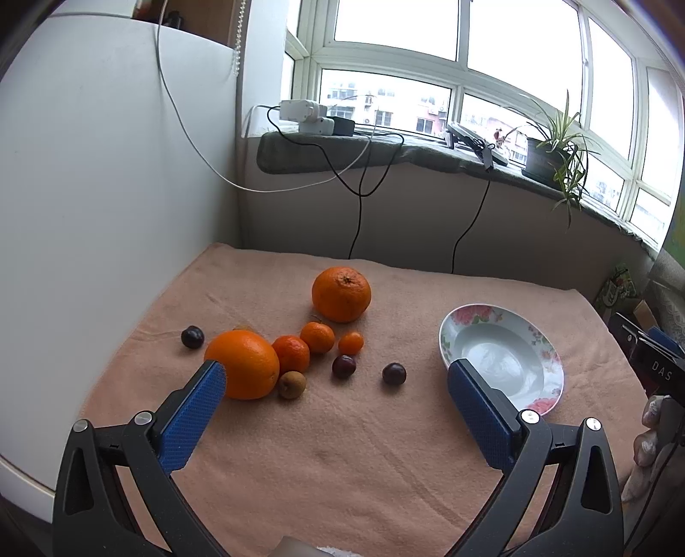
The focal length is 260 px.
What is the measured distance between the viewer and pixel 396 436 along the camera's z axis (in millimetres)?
204

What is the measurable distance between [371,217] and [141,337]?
1.532ft

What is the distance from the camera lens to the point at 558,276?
56.4cm

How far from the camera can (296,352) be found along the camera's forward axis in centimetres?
24.5

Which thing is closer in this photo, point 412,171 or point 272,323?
point 272,323

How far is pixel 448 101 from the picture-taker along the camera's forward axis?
3.229ft

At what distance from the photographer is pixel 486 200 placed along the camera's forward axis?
48.9cm

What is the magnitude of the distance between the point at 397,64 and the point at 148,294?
4.128 feet

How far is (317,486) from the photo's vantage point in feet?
0.533

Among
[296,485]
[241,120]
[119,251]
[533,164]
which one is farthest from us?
[533,164]

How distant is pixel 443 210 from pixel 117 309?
0.588 m

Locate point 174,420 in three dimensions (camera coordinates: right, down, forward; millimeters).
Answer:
(-52, 43, 63)

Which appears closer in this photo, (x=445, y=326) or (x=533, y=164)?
(x=445, y=326)

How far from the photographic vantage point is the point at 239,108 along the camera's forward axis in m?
0.430

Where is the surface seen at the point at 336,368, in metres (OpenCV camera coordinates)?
(-0.001, 0.084, 0.257)

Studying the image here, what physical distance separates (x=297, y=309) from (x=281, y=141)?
1.152 ft

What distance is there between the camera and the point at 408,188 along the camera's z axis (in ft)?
1.625

